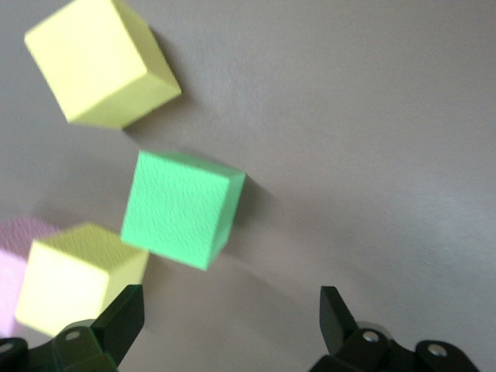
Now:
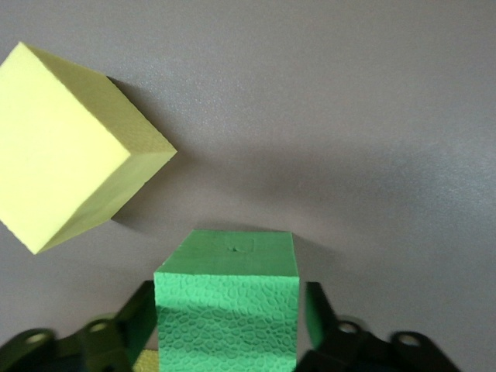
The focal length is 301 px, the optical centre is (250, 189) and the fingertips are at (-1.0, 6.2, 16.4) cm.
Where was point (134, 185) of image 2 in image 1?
[145, 104]
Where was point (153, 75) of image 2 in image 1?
[180, 33]
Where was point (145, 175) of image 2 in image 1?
[154, 99]
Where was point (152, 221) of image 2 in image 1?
[149, 137]
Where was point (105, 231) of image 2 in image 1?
[114, 136]
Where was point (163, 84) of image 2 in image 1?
[186, 41]
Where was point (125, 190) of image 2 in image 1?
[137, 103]
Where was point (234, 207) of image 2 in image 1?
[210, 142]
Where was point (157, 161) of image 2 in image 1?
[165, 92]
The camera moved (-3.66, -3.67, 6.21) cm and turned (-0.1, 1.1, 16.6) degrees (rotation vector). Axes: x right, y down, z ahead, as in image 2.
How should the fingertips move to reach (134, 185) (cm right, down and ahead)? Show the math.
Same point in image 1: (145, 104)
Lens distortion: small
Corrected for the turn = (145, 104) rotated by (0.1, -1.1, -16.6) degrees = (118, 137)
Shift in y = 137 - 185 = -48 px
Pixels from centre = 137 - 189 = -52 px
Depth = (focal length * move down - pixels from centre * move ahead) / shift = (301 * (-3.67) - (-52) * 6.21) / (-48) = (-1104.67 - (-322.92)) / (-48) = -781.75 / (-48) = 16.3 cm
Right of the camera = (x - centre x) * depth / focal length = (134 - 250) * 16.3 / 301 = -6.3 cm
Down from the camera = (y - centre y) * depth / focal length = (185 - 189) * 16.3 / 301 = -0.2 cm
From the fingertips = (right, down, depth) - fingertips = (-6.3, -0.2, 16.3) - (-1.0, 6.2, 16.4) = (-5.3, -6.4, -0.1) cm
Between the fingers? no
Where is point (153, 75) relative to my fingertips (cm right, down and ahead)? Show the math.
Same point in image 1: (180, 33)
Lens distortion: small
Corrected for the turn = (180, 33) rotated by (0.1, -1.1, -16.6) degrees = (132, 59)
Shift in x = 132 - 153 = -21 px
Pixels from centre = 132 - 250 = -118 px
Depth = (focal length * move right - pixels from centre * move ahead) / shift = (301 * (-3.66) - (-118) * 6.21) / (-21) = (-1101.66 - (-732.78)) / (-21) = -368.88 / (-21) = 17.6 cm
Right of the camera = (x - centre x) * depth / focal length = (153 - 250) * 17.6 / 301 = -5.7 cm
Down from the camera = (y - centre y) * depth / focal length = (75 - 189) * 17.6 / 301 = -6.7 cm
From the fingertips = (right, down, depth) - fingertips = (-5.7, -6.7, 17.6) - (-1.0, 6.2, 16.4) = (-4.7, -12.9, 1.2) cm
Between the fingers? no
